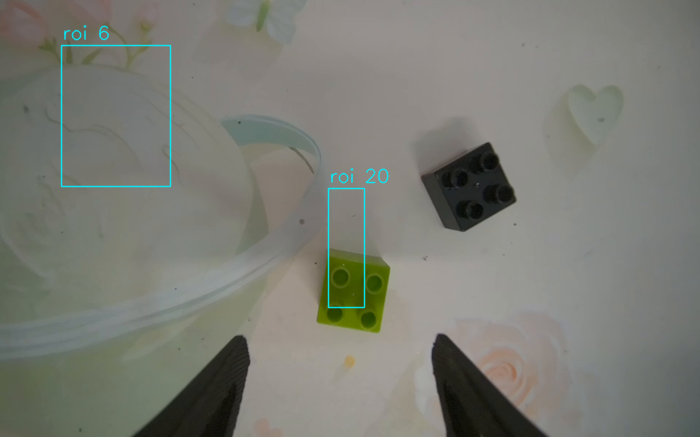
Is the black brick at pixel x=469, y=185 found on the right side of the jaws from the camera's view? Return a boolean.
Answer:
True
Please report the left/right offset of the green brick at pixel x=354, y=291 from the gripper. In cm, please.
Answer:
right 0.6
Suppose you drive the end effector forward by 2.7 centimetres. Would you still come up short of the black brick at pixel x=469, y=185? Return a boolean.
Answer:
True
